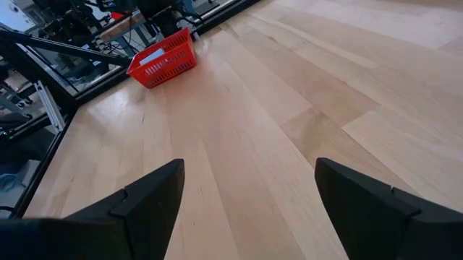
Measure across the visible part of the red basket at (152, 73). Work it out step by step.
Actual size ≈ 14.5 cm
Edge pixels: (133, 76), (193, 45)
Apparent size = √((193 - 133)² + (76 - 45)²) = 68 px
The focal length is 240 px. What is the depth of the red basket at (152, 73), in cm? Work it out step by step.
Distance = focal length × actual size / apparent size = 240 × 14.5 / 68 = 51.2 cm
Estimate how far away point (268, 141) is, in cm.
26.8
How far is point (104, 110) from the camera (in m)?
0.567
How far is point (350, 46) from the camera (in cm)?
32.7
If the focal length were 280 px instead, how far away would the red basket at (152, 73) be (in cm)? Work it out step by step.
Distance = focal length × actual size / apparent size = 280 × 14.5 / 68 = 59.7 cm
